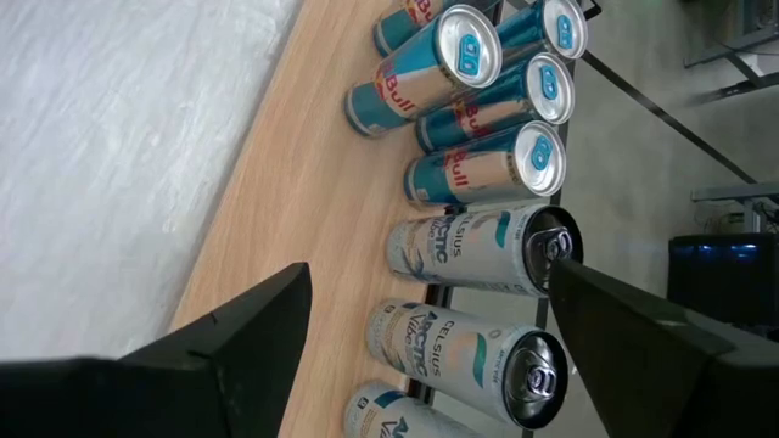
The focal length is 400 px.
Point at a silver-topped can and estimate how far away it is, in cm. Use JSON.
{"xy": [506, 166], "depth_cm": 26.6}
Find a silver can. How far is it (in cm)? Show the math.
Position in the image: (482, 250)
Edge pixels: (484, 212), (484, 288)
Size in the image = 288 − 212 = 76 px
Real size ≈ 5.1 cm
Depth = focal length × real size / size in the image = 400 × 5.1 / 76 = 26.8 cm
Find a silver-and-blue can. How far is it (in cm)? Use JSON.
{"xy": [528, 96], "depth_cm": 27.5}
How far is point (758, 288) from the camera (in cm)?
198.5
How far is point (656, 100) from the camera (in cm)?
249.4
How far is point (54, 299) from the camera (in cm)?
27.1
